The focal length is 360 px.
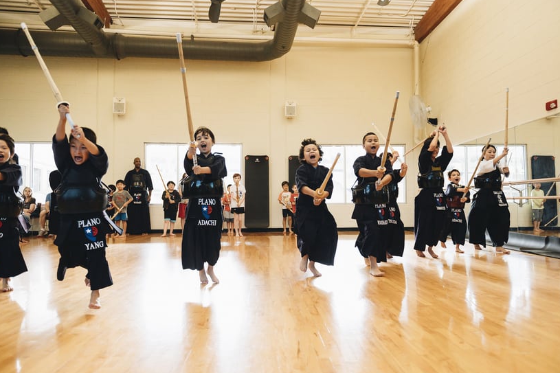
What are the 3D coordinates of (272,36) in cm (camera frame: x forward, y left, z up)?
(987, 20, 408)

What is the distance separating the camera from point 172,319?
232 centimetres

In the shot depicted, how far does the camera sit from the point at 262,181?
32.6 feet

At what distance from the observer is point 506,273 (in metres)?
3.77

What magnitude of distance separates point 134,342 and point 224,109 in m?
8.63

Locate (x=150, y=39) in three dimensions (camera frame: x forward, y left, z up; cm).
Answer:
(904, 320, 365)

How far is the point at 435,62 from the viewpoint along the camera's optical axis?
9.53 meters

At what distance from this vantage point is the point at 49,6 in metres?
9.13

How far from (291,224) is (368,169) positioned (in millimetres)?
5919

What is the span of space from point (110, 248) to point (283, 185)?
177 inches

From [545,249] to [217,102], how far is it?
8003 millimetres

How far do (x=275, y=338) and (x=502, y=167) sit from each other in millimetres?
5056

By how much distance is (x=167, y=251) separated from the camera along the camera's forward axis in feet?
19.7

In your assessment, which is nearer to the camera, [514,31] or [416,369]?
[416,369]

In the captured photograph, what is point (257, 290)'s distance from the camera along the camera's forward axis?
3.14 m

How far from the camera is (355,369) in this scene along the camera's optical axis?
1577 mm

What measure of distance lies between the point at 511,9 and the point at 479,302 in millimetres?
6394

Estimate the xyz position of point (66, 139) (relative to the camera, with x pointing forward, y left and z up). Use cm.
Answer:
(258, 151, 34)

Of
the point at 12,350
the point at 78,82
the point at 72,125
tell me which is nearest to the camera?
the point at 12,350

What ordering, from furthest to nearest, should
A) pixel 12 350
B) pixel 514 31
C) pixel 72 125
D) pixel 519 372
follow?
pixel 514 31 → pixel 72 125 → pixel 12 350 → pixel 519 372

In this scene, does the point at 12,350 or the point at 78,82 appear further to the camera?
the point at 78,82

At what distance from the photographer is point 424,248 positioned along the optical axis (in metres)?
4.91

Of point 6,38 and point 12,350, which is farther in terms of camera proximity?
point 6,38
